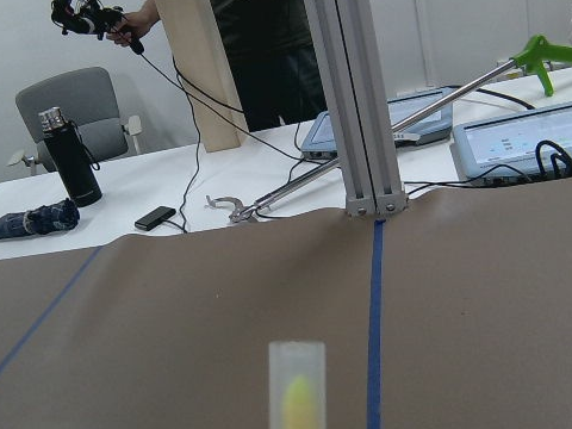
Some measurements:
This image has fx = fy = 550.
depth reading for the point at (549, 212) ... 58 cm.
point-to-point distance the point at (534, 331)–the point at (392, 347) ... 11 cm.
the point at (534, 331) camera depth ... 44 cm.
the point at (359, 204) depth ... 65 cm.
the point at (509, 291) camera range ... 49 cm.
